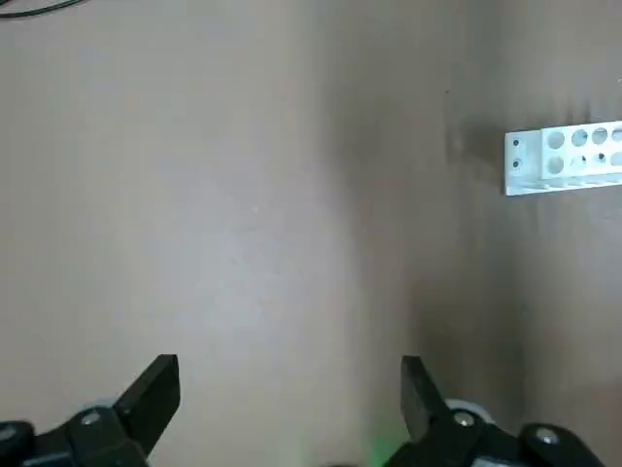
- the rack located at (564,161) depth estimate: 0.513m.
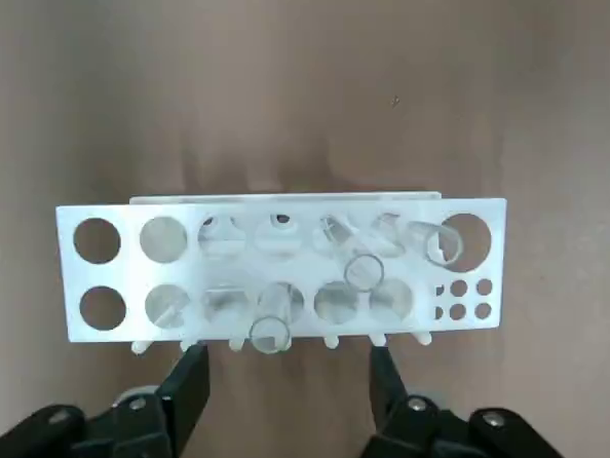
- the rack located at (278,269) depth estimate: 0.194m.
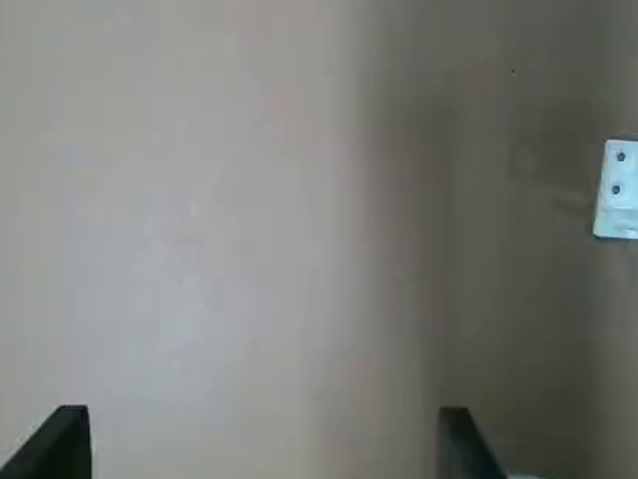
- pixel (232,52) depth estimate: 0.570m.
